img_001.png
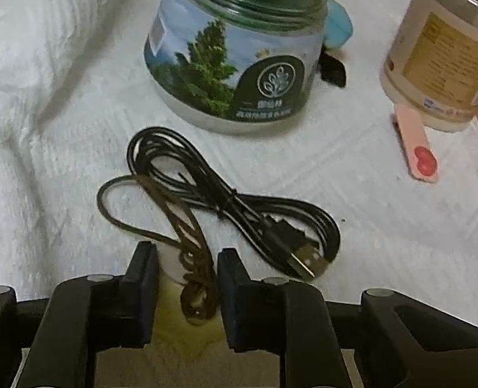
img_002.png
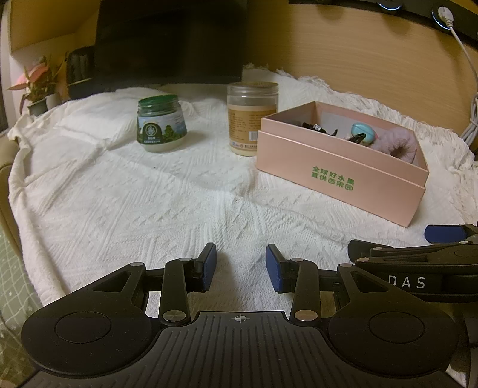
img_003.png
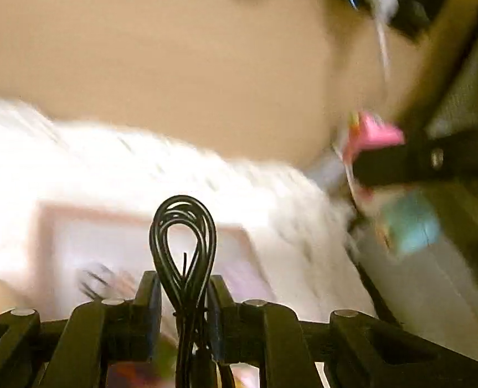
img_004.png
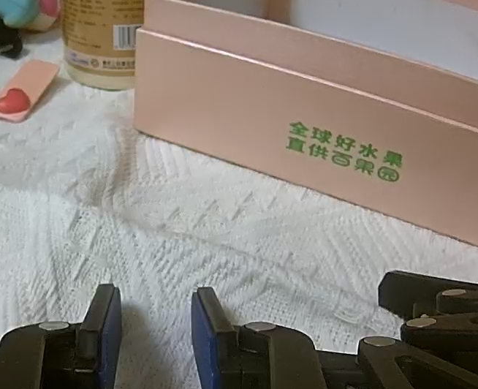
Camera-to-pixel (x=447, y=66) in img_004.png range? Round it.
Its depth is about 15 inches.

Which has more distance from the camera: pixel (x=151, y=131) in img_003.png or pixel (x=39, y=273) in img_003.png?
Pixel (x=151, y=131) in img_003.png is farther.

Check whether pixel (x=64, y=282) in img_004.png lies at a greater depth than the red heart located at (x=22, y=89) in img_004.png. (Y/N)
N

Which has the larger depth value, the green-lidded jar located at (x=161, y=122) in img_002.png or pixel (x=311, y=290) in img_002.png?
I'd go with the green-lidded jar located at (x=161, y=122) in img_002.png.

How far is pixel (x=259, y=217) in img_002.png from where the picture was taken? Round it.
Estimated at 8 inches.

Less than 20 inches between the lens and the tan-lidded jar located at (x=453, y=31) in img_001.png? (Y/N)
Y

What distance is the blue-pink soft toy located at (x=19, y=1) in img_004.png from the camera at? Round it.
The camera is 12 inches from the blue-pink soft toy located at (x=19, y=1) in img_004.png.

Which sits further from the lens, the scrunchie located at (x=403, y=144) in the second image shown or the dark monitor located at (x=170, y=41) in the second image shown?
I think the dark monitor.

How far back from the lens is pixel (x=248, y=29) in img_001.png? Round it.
It's about 7 inches away.

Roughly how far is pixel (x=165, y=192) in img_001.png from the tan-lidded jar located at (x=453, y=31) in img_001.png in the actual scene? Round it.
7 inches

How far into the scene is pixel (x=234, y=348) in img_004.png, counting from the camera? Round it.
Its depth is about 4 inches.

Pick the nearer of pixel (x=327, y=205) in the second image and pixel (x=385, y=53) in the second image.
That would be pixel (x=327, y=205) in the second image.

